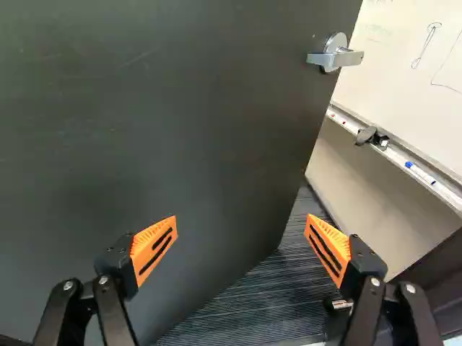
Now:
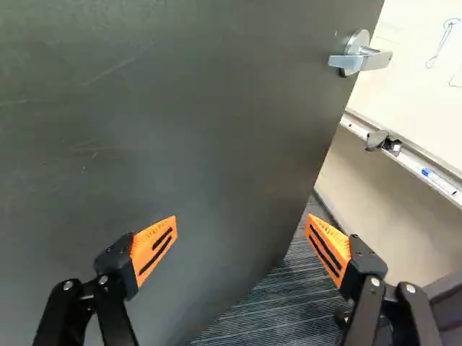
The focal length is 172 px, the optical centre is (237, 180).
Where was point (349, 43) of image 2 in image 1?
[327, 44]
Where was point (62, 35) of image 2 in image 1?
[102, 34]
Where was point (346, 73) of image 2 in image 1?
[326, 70]
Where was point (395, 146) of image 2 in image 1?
[383, 142]
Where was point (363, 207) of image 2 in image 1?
[355, 202]
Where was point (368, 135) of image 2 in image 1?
[359, 131]
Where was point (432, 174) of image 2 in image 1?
[414, 166]
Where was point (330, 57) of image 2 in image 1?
[308, 55]
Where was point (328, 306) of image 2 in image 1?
[318, 292]
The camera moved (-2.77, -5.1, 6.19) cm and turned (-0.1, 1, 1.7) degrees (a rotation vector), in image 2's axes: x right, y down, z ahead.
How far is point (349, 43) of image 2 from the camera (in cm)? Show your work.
In image 1: (327, 44)
Lens distortion: small
Without the rotation = (327, 44) rotated by (0.1, -1, -1.7) degrees = (319, 42)
Parallax in x = 319 - 349 = -30 px
Pixels from centre = 319 - 237 = 82 px
Depth = (focal length * move right - pixels from centre * move ahead) / parallax = (172 * (-2.77) - 82 * 6.19) / (-30) = (-476.44 - 507.58) / (-30) = -984.02 / (-30) = 32.8 cm
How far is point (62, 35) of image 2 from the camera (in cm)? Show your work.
In image 1: (102, 34)
Lens distortion: too large to triangulate
Depth by eye ≈ 12.5 cm
